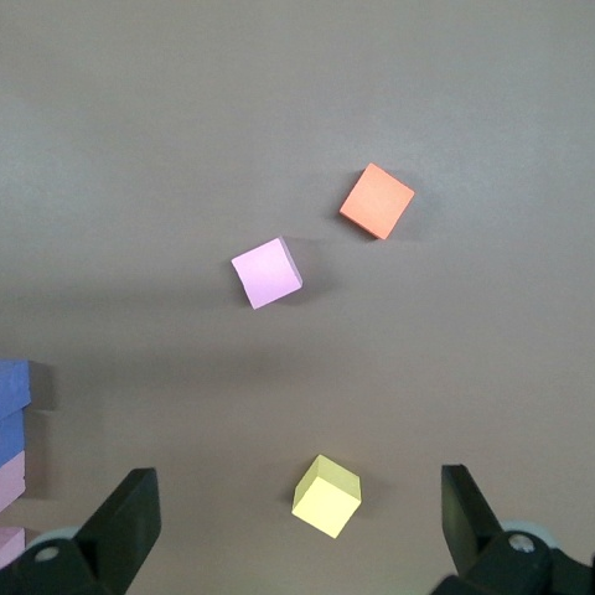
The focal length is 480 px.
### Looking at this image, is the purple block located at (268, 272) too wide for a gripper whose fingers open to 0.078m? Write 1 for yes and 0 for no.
0

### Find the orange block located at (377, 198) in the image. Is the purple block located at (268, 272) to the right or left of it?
Left

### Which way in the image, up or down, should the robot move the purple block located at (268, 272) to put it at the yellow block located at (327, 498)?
Down

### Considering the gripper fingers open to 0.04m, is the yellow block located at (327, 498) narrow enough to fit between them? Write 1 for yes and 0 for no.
0

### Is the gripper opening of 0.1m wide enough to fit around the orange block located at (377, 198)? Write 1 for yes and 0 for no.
1

